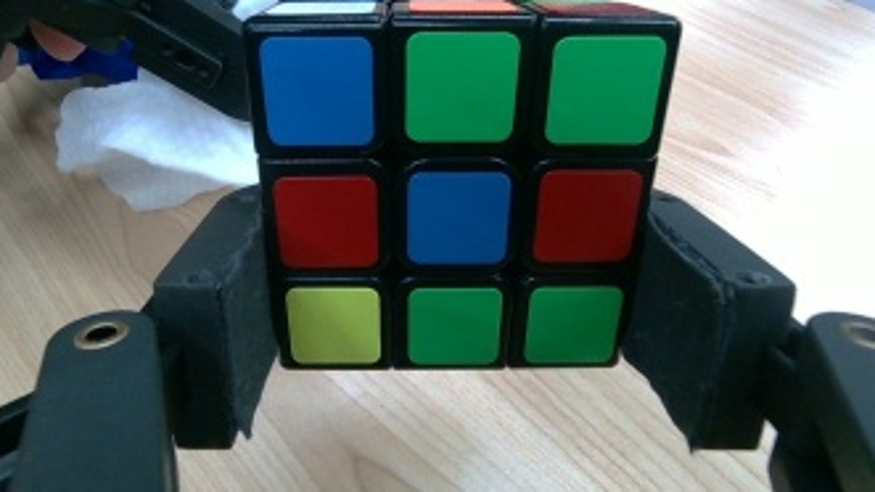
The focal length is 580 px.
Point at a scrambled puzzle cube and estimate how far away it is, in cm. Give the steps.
Pixel: (458, 101)
Edges: (263, 177), (651, 177)
Apparent span = 651 - 263 = 388 px
Actual span ≈ 5.5 cm
Distance from the camera = focal length × actual span / apparent span = 580 × 5.5 / 388 = 8.2 cm
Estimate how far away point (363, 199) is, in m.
0.082
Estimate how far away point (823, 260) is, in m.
0.229
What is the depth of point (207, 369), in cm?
6.6
